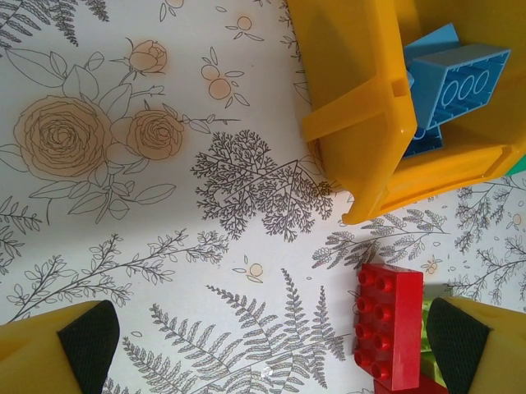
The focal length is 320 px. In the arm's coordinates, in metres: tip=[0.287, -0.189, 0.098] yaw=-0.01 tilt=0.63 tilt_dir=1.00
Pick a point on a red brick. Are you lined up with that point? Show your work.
Red brick: at (390, 324)
Spot straight below the gripper: (215, 272)
Offset right in the image ~ 0.090 m
Offset up in the image ~ -0.030 m
Image right, in the arm's axes = (cos(yaw), sin(yaw)) = (cos(-0.01), sin(-0.01)) = (1.000, -0.010)
Image up, in the arm's axes = (-sin(yaw), cos(yaw)) = (0.010, 1.000)
Move = offset right * image right + offset up * image up = 0.090 * (1.000, -0.010) + (-0.030) * (0.010, 1.000) = (0.090, -0.031) m
Target = tip + move = (0.287, -0.189) + (0.090, -0.031) = (0.377, -0.220) m
Distance to move = sqrt(0.090**2 + (-0.031)**2) = 0.095 m
Lined up (within 0.02 m)? 0.095 >= 0.02, so no
